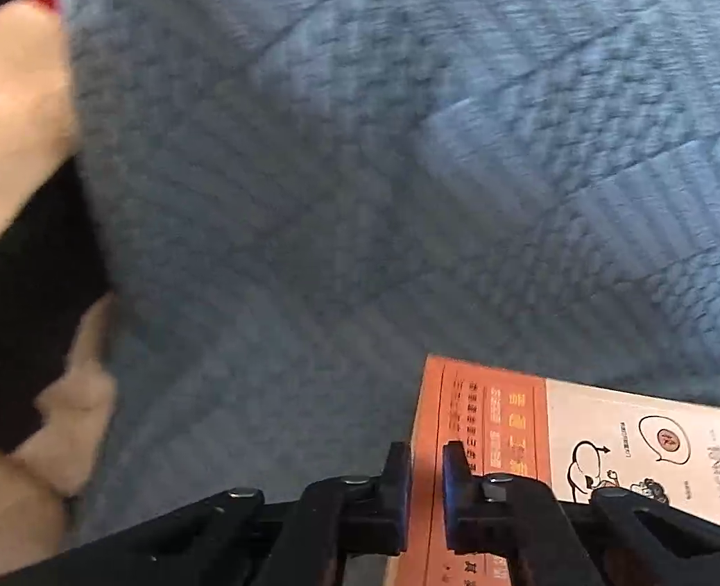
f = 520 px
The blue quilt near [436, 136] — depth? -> 185 millimeters
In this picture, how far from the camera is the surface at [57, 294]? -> 195 millimeters
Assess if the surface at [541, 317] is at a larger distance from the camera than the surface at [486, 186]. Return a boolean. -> true
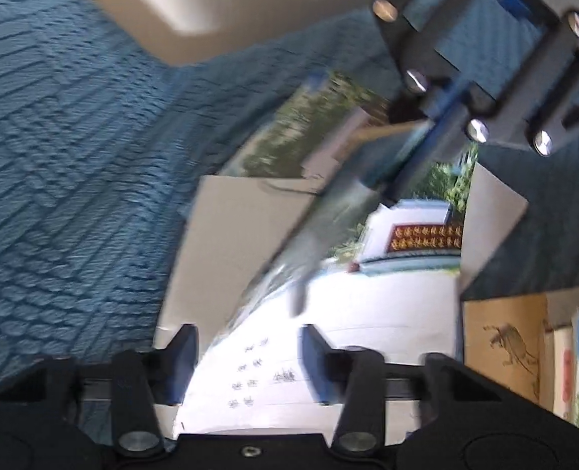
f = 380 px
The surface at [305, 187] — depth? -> 248 millimeters
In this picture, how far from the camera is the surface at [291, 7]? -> 365 millimeters
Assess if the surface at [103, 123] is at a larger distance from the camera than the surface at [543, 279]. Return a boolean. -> true
